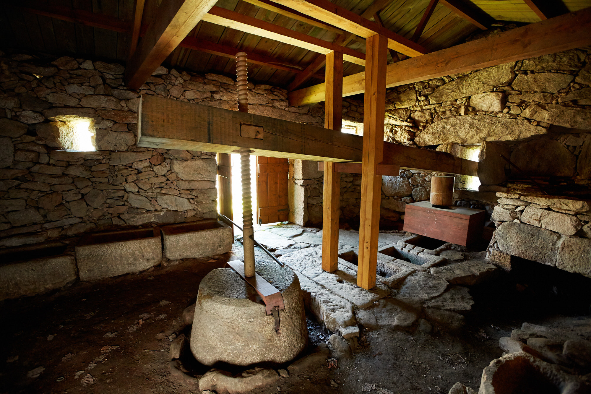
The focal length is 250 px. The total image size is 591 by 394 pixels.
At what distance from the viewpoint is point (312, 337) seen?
2.52 metres

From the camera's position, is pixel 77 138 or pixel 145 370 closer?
pixel 145 370

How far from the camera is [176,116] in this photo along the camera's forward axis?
4.42 ft

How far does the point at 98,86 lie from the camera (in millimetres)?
3723

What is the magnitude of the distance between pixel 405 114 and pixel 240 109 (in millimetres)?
5033

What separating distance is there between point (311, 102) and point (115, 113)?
3395 mm

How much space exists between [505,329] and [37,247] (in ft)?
19.0

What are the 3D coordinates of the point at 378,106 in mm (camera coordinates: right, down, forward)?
(892, -970, 2672)

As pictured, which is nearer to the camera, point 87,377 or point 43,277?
point 87,377

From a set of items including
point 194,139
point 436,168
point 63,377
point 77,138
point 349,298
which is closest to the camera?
point 194,139

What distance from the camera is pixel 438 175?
4738mm

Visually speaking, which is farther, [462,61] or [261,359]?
[462,61]

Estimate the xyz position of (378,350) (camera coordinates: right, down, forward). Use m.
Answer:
(0.73, 1.34, 2.18)

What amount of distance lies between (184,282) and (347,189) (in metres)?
4.35

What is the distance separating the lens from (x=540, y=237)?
3213 mm

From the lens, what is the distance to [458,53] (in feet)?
9.87

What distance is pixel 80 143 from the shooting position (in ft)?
13.5

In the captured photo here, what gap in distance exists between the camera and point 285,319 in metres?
2.03

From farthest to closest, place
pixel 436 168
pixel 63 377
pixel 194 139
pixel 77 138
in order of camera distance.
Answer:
pixel 77 138, pixel 436 168, pixel 63 377, pixel 194 139

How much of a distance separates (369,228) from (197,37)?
11.9ft

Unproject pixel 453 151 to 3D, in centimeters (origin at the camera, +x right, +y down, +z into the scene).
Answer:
(316, -91, 498)

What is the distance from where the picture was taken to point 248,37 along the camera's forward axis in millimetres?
3867

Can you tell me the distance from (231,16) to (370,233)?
2696mm
